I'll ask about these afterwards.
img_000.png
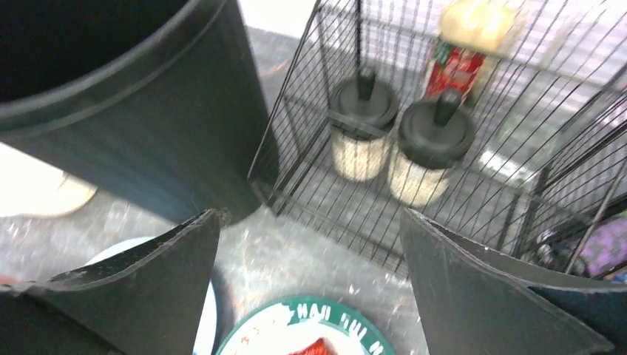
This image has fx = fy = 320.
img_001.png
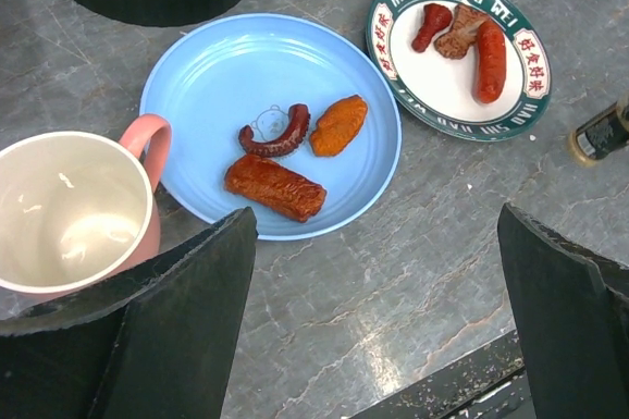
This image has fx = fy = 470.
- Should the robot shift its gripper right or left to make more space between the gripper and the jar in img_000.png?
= left
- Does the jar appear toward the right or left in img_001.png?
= right
